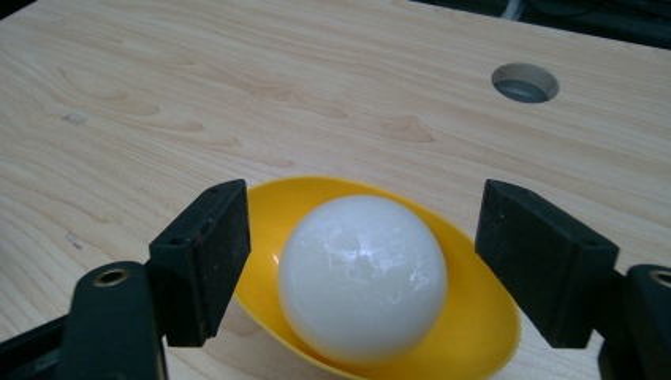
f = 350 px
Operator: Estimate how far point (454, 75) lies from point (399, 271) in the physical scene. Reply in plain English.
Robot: 21.5 centimetres or so.
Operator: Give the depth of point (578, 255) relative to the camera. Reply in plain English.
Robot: It's about 6.7 centimetres away.
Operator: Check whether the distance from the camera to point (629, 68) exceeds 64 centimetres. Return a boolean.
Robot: false
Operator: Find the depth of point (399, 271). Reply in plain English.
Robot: Estimated at 12.4 centimetres.
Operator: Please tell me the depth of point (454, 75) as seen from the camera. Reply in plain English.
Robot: Point (454, 75) sits about 28.3 centimetres away.
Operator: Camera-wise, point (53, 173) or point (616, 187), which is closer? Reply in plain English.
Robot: That would be point (616, 187).
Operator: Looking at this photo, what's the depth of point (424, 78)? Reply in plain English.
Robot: 28.3 centimetres.
